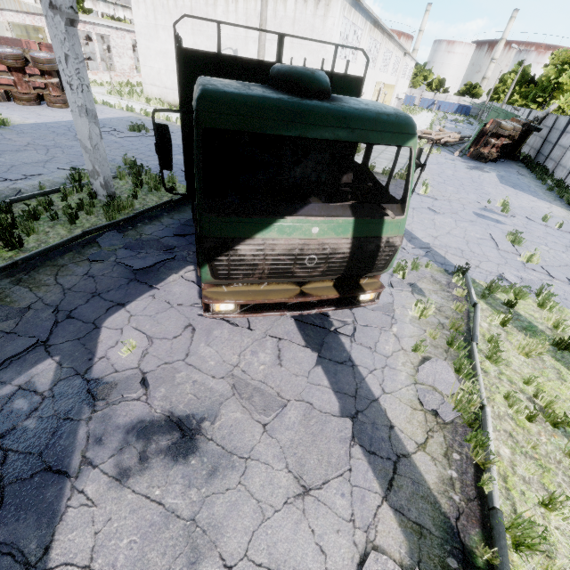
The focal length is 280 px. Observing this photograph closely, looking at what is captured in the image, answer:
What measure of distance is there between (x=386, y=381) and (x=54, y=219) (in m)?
8.89

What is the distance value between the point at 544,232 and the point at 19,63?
1121 inches

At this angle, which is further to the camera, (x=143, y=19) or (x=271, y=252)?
(x=143, y=19)

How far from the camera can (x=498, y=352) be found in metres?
5.72

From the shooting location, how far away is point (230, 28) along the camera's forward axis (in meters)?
19.7

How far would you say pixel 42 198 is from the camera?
842 cm

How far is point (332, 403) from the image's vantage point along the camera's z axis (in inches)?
172

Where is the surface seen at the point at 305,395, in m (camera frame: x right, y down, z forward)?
(0.31, 1.71, 4.41)

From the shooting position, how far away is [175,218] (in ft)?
27.8

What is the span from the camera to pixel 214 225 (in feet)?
11.1

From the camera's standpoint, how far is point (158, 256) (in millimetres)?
6789

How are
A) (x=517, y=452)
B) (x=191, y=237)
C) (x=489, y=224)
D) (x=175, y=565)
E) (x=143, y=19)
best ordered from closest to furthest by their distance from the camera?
(x=175, y=565) < (x=517, y=452) < (x=191, y=237) < (x=489, y=224) < (x=143, y=19)

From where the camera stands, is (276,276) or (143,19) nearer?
(276,276)

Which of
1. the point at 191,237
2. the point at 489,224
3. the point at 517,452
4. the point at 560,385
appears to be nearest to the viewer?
the point at 517,452

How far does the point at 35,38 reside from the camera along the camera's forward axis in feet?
90.0

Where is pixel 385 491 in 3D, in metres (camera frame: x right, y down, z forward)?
(1.24, 2.54, 3.52)

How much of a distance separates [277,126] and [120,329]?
416cm

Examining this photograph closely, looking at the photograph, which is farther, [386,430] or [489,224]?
[489,224]

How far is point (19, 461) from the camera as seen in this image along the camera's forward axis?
328cm

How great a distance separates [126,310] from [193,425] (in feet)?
8.98

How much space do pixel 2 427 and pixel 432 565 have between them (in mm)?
5232

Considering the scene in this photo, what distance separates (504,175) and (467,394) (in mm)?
21877

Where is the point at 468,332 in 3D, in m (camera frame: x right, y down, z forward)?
(3.90, 1.02, 6.08)
